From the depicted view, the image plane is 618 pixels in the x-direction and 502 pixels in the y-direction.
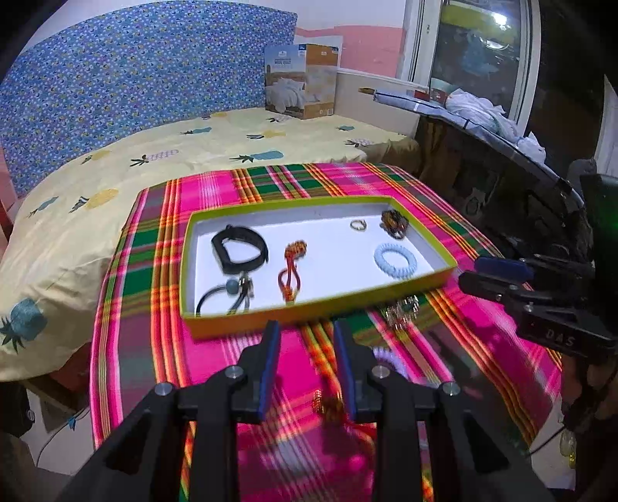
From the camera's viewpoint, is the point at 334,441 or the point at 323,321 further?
the point at 323,321

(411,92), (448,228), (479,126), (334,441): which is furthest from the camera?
(411,92)

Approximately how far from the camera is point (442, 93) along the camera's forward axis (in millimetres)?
578

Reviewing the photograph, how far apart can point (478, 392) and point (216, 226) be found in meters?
0.336

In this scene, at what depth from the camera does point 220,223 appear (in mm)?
271

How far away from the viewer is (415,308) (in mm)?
222

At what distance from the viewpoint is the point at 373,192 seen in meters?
0.405

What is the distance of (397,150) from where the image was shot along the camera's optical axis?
3.162ft

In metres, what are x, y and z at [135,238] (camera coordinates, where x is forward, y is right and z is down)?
(0.254, -0.225, -0.035)

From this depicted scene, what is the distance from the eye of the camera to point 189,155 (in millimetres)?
691

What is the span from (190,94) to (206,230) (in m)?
1.306

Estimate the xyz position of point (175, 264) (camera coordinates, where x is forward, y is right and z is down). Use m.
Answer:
(0.233, -0.143, -0.001)

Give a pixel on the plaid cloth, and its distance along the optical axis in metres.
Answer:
[216,193], 0.350 metres

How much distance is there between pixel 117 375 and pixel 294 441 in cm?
15.2

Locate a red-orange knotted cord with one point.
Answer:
(291, 270)

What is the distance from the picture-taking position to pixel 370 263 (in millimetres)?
263

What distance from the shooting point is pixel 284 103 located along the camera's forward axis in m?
1.275

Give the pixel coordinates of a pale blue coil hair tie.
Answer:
[396, 261]

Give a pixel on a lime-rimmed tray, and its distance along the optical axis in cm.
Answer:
(317, 307), 18.7 cm

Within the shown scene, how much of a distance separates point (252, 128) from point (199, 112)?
1.598 feet

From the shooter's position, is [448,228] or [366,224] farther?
[448,228]

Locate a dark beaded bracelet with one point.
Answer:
(394, 223)

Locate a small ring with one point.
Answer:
(358, 225)
